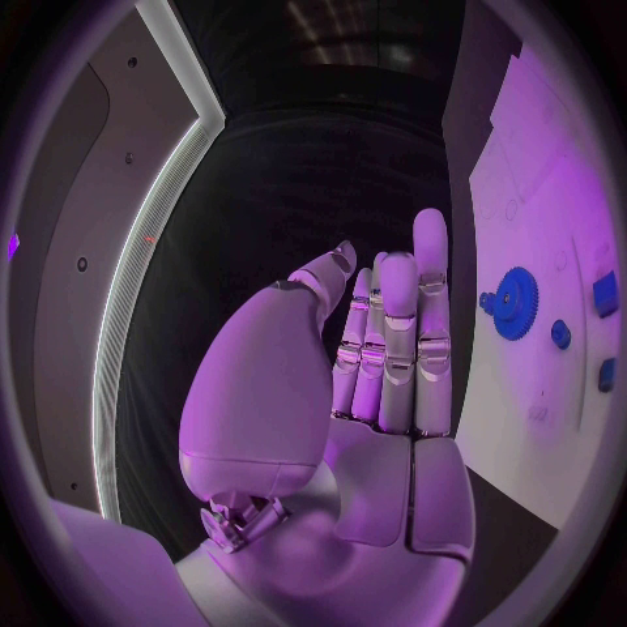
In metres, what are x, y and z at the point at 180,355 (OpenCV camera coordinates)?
(-0.645, 0.157, 0.702)

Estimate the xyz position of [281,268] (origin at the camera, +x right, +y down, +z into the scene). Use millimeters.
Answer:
(-135, -145, 679)

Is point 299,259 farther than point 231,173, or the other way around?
point 231,173

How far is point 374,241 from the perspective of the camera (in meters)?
0.626

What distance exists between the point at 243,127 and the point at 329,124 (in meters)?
0.712

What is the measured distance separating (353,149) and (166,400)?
137.7 centimetres

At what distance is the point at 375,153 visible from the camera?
28.05 inches

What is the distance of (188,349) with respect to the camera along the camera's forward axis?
699 mm

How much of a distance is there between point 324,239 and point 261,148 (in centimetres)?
72.2

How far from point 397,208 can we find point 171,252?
4.092 feet

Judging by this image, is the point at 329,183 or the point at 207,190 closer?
the point at 329,183

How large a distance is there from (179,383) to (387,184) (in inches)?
46.83

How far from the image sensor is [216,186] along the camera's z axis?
0.905m

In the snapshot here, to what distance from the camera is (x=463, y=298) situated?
9.47 inches

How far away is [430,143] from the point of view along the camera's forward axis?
0.677 m

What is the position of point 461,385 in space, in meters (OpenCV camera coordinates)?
(0.209, 0.082, 0.200)

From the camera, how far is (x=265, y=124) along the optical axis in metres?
0.945

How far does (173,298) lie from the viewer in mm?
784

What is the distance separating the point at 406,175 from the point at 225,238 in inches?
34.94

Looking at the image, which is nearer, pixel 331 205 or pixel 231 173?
pixel 331 205

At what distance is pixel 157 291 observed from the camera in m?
0.831
